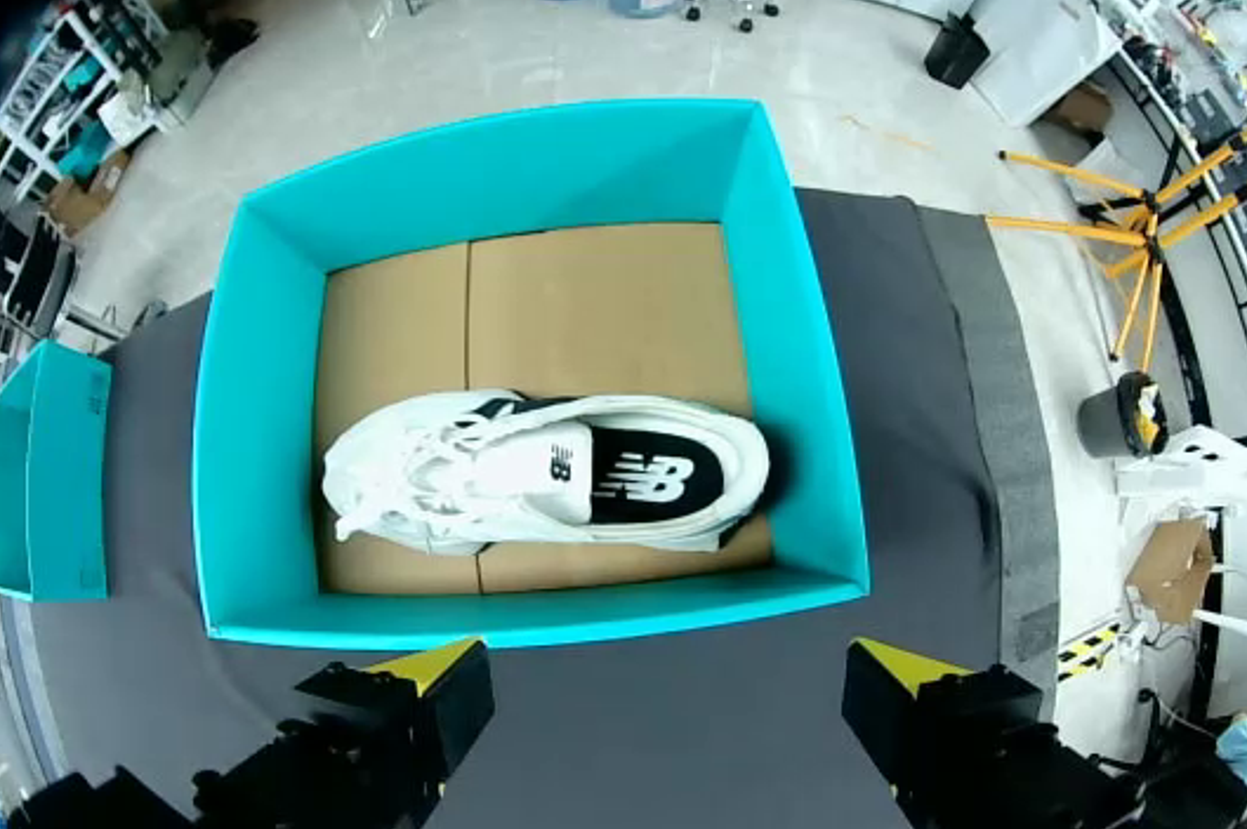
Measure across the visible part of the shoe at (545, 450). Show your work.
Real size ≈ 7.5 cm
Opposite edges: (545, 399), (545, 540)
Apparent size = 540 − 399 = 141 px
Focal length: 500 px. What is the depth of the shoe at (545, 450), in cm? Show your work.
Distance from the camera = focal length × real size / apparent size = 500 × 7.5 / 141 = 26.6 cm
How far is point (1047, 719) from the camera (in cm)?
36.2
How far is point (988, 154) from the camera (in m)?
1.40
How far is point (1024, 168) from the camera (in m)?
1.41
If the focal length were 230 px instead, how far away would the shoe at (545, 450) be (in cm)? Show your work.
Distance from the camera = focal length × real size / apparent size = 230 × 7.5 / 141 = 12.2 cm
